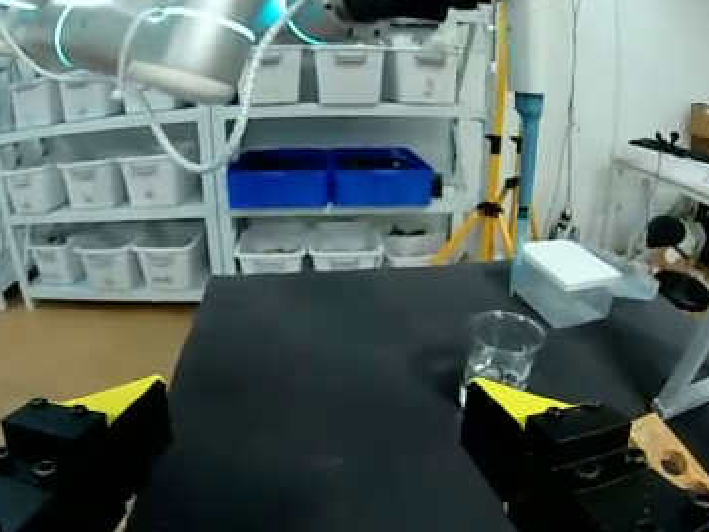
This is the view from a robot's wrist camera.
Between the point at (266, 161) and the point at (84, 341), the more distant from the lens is the point at (266, 161).
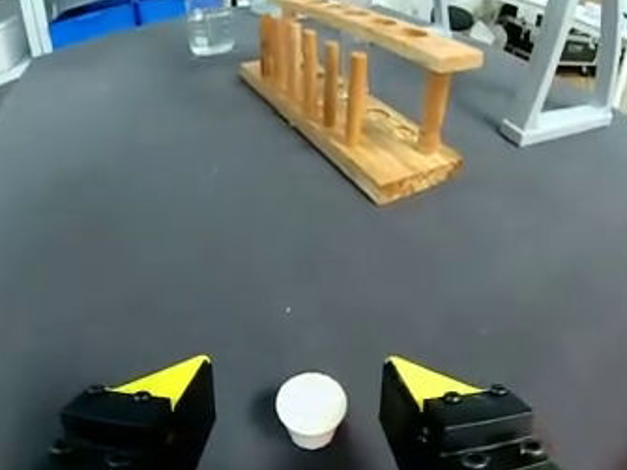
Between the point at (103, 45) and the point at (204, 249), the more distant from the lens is the point at (103, 45).
